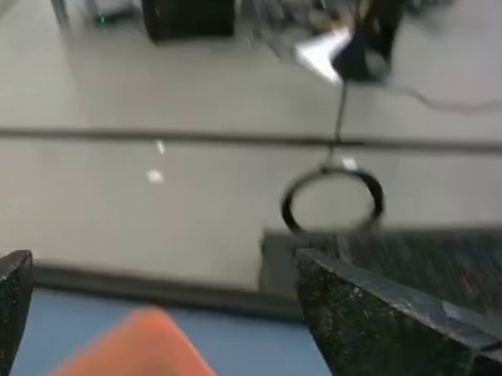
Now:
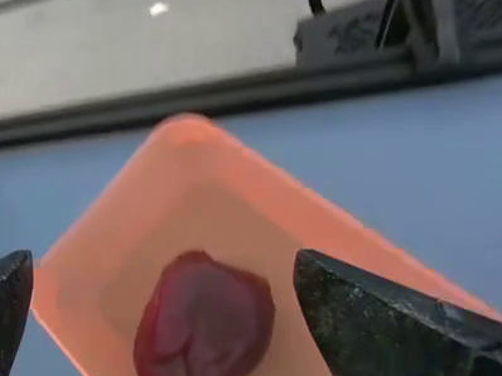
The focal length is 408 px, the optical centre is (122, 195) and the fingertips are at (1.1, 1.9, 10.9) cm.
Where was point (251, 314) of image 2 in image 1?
out of view
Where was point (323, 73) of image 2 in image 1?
[262, 299]
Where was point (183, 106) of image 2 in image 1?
[152, 294]
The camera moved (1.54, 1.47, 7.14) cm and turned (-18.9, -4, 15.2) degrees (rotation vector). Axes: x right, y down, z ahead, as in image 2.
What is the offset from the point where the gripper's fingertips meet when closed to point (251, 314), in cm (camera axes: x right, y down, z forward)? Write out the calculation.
Same point in image 1: out of view, so can't triangulate
Estimated depth ≈ 18.8 cm
Right of the camera = (x − centre x) × depth / focal length = (251 − 122) × 18.8 / 408 = 5.9 cm
Down from the camera = (y − centre y) × depth / focal length = (314 − 195) × 18.8 / 408 = 5.5 cm
Offset = (right, down, depth) − fingertips = (5.9, 5.5, 18.8) − (1.1, 1.9, 10.9) = (4.8, 3.6, 7.9) cm
Between the fingers? no
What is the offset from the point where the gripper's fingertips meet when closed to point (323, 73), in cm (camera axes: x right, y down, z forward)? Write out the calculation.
Same point in image 1: (262, 299)
Lens distortion: small
Without the rotation = (262, 299) rotated by (18.9, 4, -15.2) degrees = (297, 120)
Disparity in y = 120 − 73 = 47 px
Pixels from centre = 120 − 195 = -75 px
Depth = (focal length × move down − pixels from centre × move ahead) / disparity = (408 × 1.47 − (-75) × 7.14) / 47 = (599.76 − (-535.5)) / 47 = 1135.26 / 47 = 24.2 cm
Right of the camera = (x − centre x) × depth / focal length = (323 − 122) × 24.2 / 408 = 11.9 cm
Down from the camera = (y − centre y) × depth / focal length = (73 − 195) × 24.2 / 408 = -7.2 cm
Offset = (right, down, depth) − fingertips = (11.9, -7.2, 24.2) − (1.1, 1.9, 10.9) = (10.8, -9.1, 13.3) cm
Between the fingers? no
